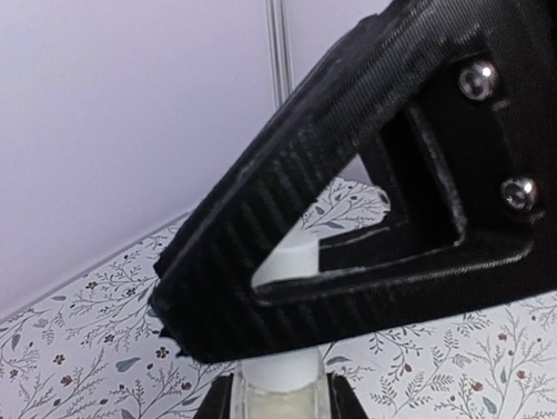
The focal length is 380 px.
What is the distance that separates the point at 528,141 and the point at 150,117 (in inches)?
24.76

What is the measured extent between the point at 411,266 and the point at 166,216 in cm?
66.6

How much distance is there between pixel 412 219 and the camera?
0.291 ft

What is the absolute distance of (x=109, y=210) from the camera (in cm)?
59.1

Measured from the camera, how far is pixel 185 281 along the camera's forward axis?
0.180 ft

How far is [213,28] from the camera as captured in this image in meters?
0.65

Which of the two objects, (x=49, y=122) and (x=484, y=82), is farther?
(x=49, y=122)

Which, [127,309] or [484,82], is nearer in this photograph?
[484,82]

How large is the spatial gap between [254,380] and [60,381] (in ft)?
1.40

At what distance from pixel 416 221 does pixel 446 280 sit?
3.2 centimetres

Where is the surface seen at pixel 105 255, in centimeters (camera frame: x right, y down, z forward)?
(-29.1, 7.8, 59.2)

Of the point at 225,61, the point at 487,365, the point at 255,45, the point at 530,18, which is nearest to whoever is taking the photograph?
the point at 530,18

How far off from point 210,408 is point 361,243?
0.169 ft

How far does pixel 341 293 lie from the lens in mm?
58

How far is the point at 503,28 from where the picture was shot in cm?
4.6

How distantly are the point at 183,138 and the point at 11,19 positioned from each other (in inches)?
14.50

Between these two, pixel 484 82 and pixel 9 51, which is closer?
pixel 484 82

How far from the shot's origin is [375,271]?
6.1cm

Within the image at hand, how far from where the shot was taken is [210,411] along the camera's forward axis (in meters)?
0.07

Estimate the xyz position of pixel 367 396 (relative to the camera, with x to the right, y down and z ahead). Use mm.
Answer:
(90, 189, 344)

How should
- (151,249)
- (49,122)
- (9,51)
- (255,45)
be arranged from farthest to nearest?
(255,45), (151,249), (49,122), (9,51)

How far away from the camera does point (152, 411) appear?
1.123 feet

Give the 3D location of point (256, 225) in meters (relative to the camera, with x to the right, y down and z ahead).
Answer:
(-0.003, 0.002, 0.054)
